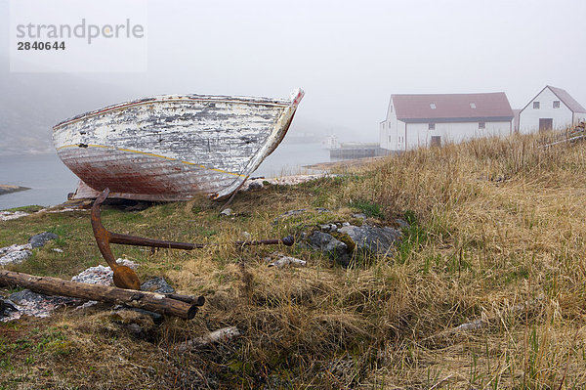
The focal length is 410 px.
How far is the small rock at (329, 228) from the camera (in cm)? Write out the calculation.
Edge pixels: (320, 227), (337, 227)
Physical size ≈ 21.1 cm
Apparent size = 337 - 320 = 17 px
Distance from the camera = focal length · physical size / apparent size = 410 · 21.1 / 17 = 508.9 cm
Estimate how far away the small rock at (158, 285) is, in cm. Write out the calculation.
Edge pixels: (140, 286), (175, 291)
Physical size ≈ 32.0 cm
Apparent size = √((175 - 140)² + (291 - 286)²) = 35 px
Distance from the camera = focal length · physical size / apparent size = 410 · 32.0 / 35 = 374.9 cm
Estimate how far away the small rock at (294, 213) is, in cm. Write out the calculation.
Edge pixels: (280, 215), (305, 211)
Physical size ≈ 36.9 cm
Apparent size = √((305 - 280)² + (215 - 211)²) = 25 px
Distance from the camera = focal length · physical size / apparent size = 410 · 36.9 / 25 = 605.2 cm
